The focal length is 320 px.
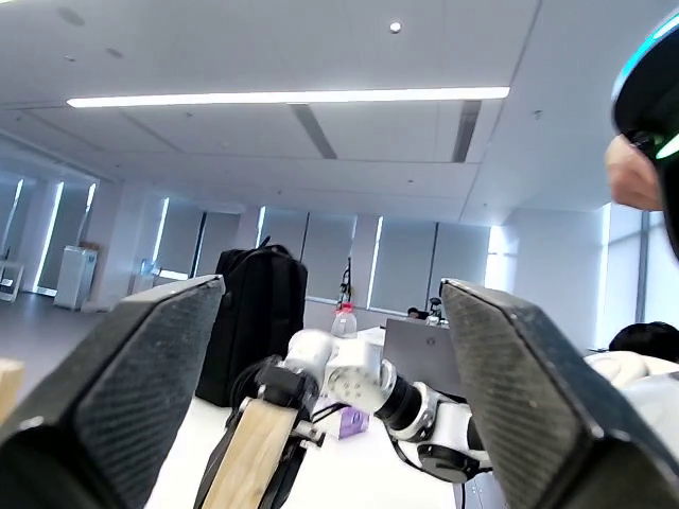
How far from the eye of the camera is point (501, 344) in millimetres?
67

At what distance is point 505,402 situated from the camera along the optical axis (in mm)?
65

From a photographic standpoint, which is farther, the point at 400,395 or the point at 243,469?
the point at 400,395

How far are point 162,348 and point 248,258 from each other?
779mm

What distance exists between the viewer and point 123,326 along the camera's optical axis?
0.06 meters

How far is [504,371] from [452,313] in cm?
2.6

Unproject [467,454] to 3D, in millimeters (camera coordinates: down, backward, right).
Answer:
(200, -351, 140)

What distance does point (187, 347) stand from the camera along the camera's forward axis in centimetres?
7.7

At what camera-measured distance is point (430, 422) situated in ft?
1.23

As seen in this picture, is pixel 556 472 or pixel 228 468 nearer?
pixel 556 472

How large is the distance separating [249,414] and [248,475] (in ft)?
0.13

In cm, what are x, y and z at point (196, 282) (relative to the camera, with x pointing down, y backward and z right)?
(0.3, -8.6, -3.8)

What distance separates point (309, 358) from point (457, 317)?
27.1 centimetres

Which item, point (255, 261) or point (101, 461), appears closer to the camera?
point (101, 461)

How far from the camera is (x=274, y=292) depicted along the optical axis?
33.01 inches

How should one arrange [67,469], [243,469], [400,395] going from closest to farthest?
[67,469], [243,469], [400,395]

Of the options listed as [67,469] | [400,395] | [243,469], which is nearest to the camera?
[67,469]

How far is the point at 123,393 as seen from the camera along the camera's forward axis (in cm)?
5.7

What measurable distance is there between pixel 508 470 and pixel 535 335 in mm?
28

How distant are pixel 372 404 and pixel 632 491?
33.8cm

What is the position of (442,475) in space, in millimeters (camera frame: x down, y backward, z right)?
(232, -365, 118)

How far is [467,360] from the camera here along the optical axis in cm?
8.2

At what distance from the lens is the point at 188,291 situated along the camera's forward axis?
7.9cm
